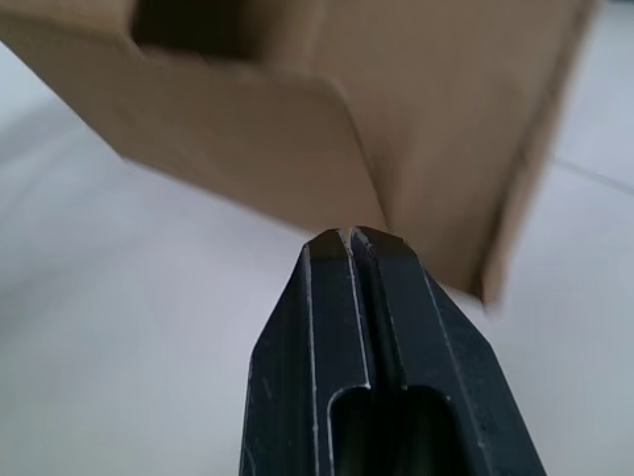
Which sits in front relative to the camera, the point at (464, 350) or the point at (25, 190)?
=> point at (464, 350)
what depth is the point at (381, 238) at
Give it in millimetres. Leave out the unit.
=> 83
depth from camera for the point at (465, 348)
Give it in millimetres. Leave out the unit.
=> 65
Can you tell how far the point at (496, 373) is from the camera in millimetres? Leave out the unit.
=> 63
